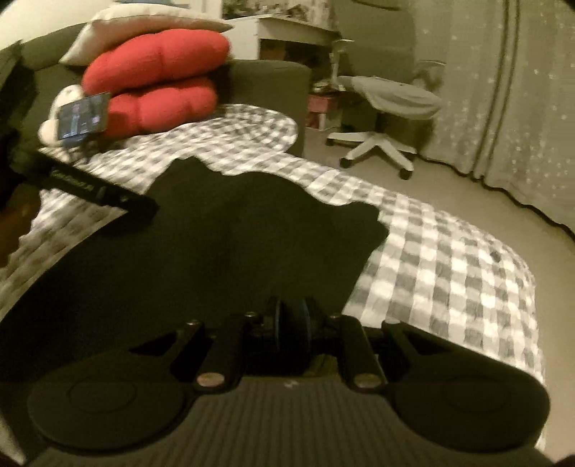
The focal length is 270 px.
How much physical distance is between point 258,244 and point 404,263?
0.405ft

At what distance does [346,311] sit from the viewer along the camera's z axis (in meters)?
0.173

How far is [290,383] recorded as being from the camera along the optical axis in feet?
0.177

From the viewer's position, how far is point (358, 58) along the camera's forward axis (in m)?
1.183

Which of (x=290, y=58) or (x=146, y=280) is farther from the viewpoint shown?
(x=290, y=58)

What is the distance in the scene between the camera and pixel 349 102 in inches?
66.28

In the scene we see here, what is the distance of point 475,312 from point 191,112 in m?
0.595

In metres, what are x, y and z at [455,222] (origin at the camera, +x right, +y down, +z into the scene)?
(0.202, -0.020, 0.277)

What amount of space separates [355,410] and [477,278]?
22.5 centimetres

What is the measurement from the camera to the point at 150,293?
15.4 cm

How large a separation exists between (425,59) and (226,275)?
1737mm

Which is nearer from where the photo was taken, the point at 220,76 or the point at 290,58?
the point at 220,76

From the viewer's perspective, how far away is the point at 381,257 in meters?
0.218

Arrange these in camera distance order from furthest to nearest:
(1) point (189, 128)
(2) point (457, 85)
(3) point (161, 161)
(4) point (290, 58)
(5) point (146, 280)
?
1. (4) point (290, 58)
2. (2) point (457, 85)
3. (1) point (189, 128)
4. (3) point (161, 161)
5. (5) point (146, 280)

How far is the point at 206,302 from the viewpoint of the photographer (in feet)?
0.506

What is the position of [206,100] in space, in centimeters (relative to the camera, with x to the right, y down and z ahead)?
(-18.5, -31.5, 52.7)

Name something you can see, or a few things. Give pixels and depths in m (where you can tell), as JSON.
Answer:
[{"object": "white swivel chair", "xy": [381, 119], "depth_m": 1.346}, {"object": "pale dotted curtain", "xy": [503, 101]}, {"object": "checked cover", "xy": [449, 269], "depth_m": 0.208}]

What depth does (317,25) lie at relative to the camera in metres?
1.089
